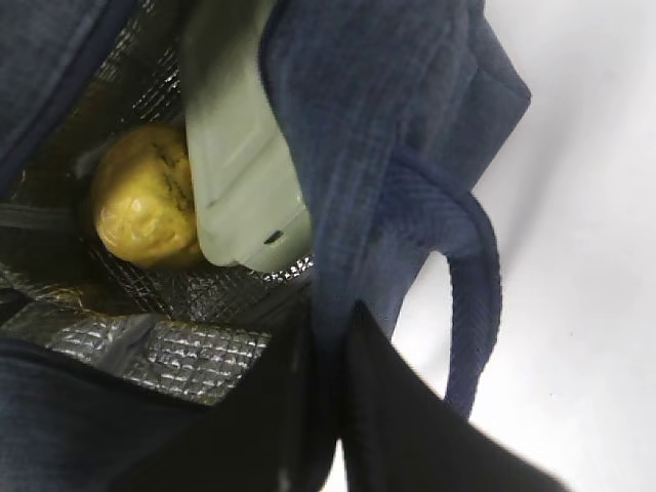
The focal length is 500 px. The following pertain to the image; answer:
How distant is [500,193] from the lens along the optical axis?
0.884 feet

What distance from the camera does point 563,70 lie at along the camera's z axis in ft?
0.882

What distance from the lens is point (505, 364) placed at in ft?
0.852

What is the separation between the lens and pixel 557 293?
258 mm

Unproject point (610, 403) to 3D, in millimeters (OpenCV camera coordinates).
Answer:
(136, 86, 247)

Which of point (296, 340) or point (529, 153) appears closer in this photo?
point (296, 340)

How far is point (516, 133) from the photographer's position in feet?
0.887

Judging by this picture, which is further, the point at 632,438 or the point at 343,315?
the point at 632,438

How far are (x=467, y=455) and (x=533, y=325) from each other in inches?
8.49

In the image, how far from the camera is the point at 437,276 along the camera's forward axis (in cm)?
27.3

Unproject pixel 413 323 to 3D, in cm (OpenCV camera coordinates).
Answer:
(4.5, 5.2, 27.2)

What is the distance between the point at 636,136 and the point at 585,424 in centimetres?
14.6

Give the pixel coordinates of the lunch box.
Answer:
(241, 173)

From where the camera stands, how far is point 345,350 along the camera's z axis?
3.78 inches

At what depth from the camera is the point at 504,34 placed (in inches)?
10.91

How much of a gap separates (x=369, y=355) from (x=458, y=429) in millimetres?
24

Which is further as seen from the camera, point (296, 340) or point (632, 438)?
point (632, 438)

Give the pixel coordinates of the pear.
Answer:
[144, 209]

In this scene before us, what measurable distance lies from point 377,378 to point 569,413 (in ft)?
0.694
